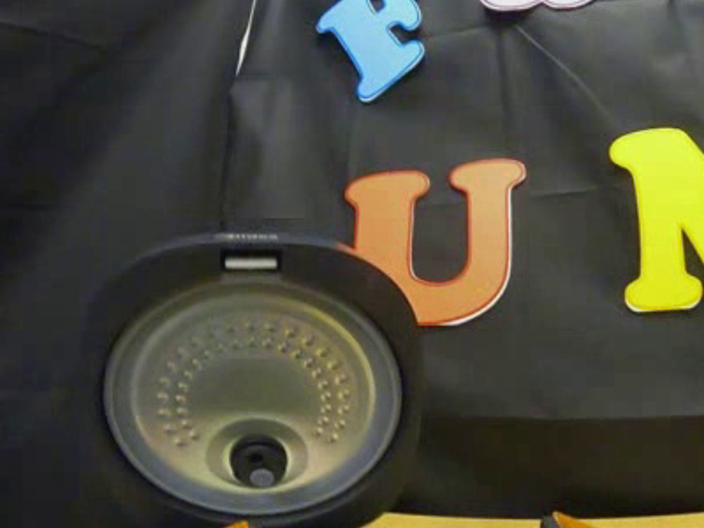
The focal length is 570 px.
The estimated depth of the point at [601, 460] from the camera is 0.674 metres.
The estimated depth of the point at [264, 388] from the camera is 0.346 metres.
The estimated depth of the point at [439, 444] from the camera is 0.797 metres.
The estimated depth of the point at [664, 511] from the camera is 0.628 metres.
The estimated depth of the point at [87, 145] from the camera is 0.928 metres.
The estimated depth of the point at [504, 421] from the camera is 0.752 metres.
